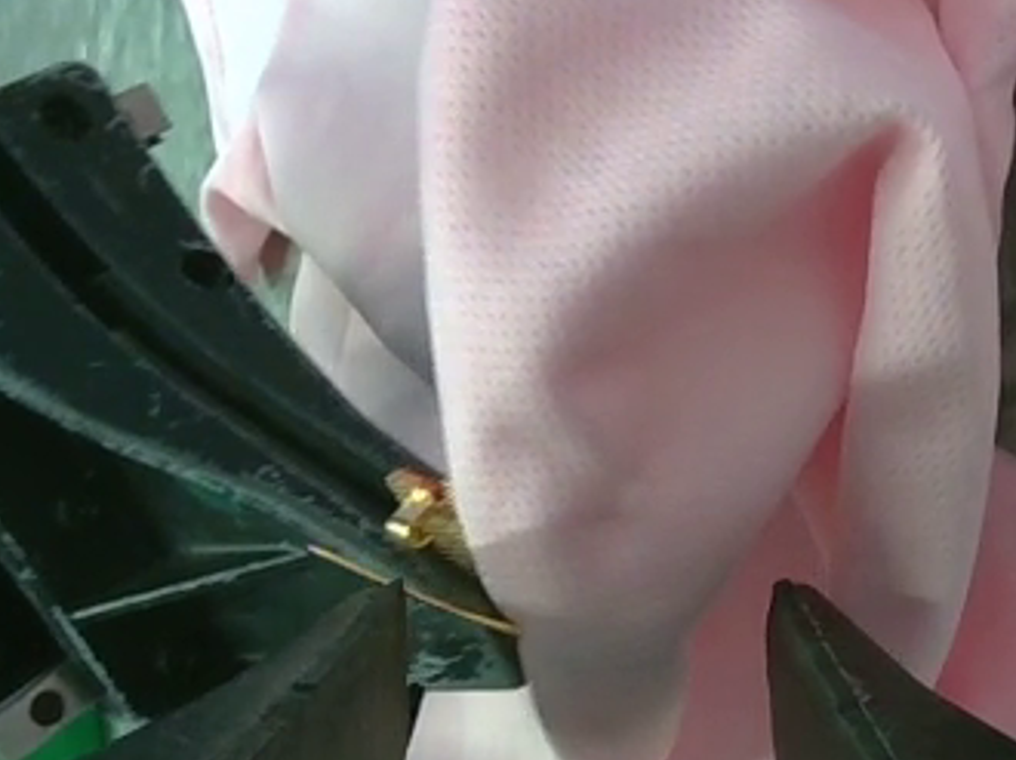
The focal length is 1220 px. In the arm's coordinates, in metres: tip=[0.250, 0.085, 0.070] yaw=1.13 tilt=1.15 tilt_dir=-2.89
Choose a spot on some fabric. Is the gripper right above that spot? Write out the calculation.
Fabric: pixel (620, 41)
Going straight down, the gripper lands at: (664, 596)
Gap right in the image ≈ 0.010 m (measured parallel to the ground, though from here the point appears left of the landing spot)
Gap up in the image ≈ 0.066 m
Image right, in the arm's axes = (cos(yaw), sin(yaw)) = (cos(1.13), sin(1.13)) = (0.427, 0.904)
Image up, in the arm's axes = (-sin(yaw), cos(yaw)) = (-0.904, 0.427)
Move = gap right × image right + gap up × image up = 0.010 × (0.427, 0.904) + 0.066 × (-0.904, 0.427) = (-0.055, 0.037) m
Goal = tip + move = (0.250, 0.085) + (-0.055, 0.037) = (0.195, 0.122) m
Distance to move = √((-0.055)² + 0.037²) = 0.066 m
Lined up (within 0.02 m)? 0.066 ≥ 0.02, so no
